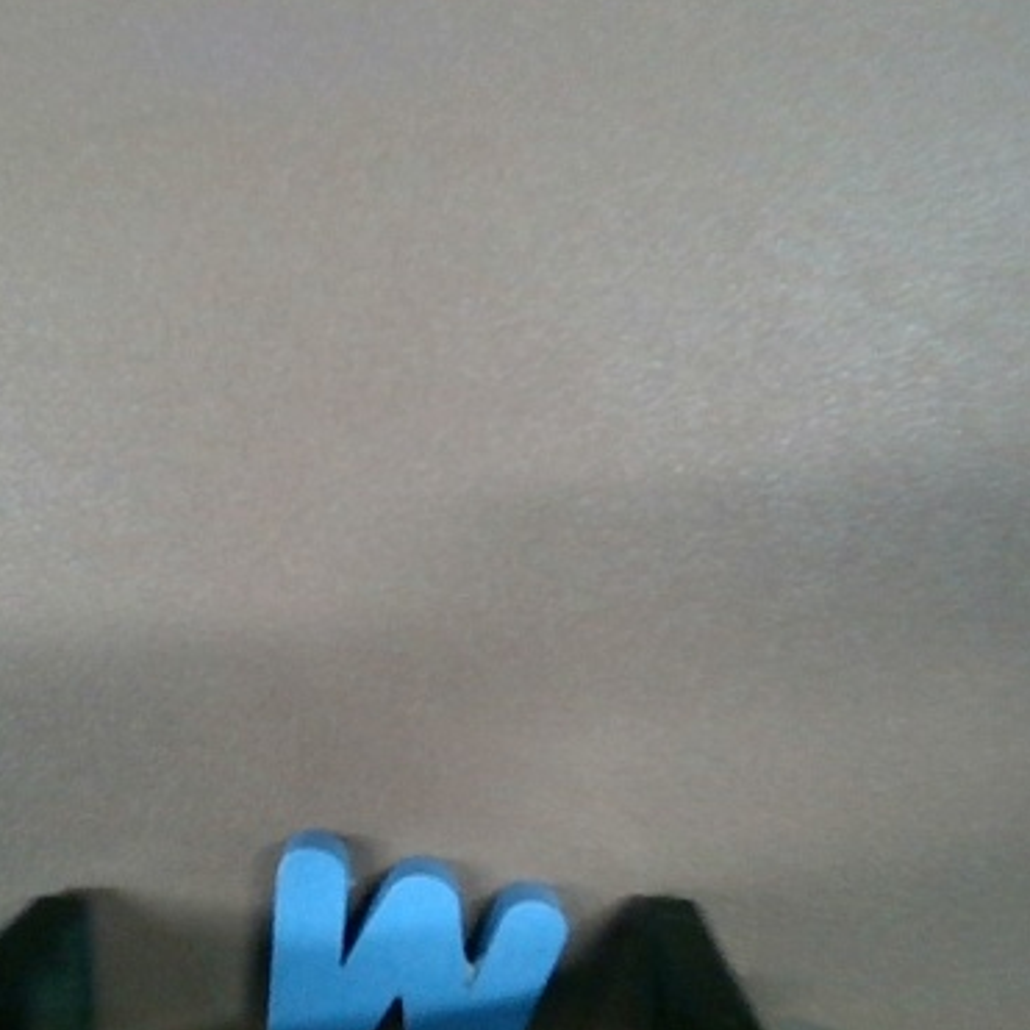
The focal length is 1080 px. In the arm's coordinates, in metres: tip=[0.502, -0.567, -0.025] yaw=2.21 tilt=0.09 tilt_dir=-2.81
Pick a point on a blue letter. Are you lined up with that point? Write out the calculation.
Blue letter: at (465, 1011)
Going straight down, the gripper lands at: (365, 959)
Gap right in the picture ≈ 0.014 m
Gap up in the picture ≈ 0.002 m
Picture right, in the arm's axes = (cos(yaw), sin(yaw)) = (cos(2.21), sin(2.21)) = (-0.597, 0.803)
Picture up, in the arm's axes = (-sin(yaw), cos(yaw)) = (-0.803, -0.597)
Move = gap right × picture right + gap up × picture up = 0.014 × (-0.597, 0.803) + 0.002 × (-0.803, -0.597) = (-0.010, 0.010) m
New position = tip + move = (0.502, -0.567) + (-0.010, 0.010) = (0.492, -0.557) m
Distance to move = √((-0.010)² + 0.010²) = 0.014 m
Lined up (within 0.02 m)? 0.014 < 0.02, so yes
